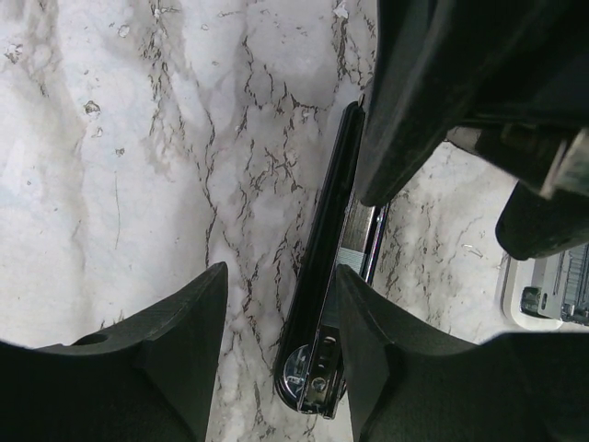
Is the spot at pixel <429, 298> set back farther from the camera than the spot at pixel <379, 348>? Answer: yes
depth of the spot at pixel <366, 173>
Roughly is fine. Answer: about 64 mm
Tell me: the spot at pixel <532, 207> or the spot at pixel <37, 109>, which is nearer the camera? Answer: the spot at pixel <532, 207>
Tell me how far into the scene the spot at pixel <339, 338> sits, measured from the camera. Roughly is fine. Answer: about 161 mm
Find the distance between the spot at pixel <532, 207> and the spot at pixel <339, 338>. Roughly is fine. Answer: about 110 mm
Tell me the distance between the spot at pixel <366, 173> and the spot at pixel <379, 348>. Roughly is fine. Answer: about 34 mm
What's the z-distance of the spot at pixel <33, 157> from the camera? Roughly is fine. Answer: about 174 mm
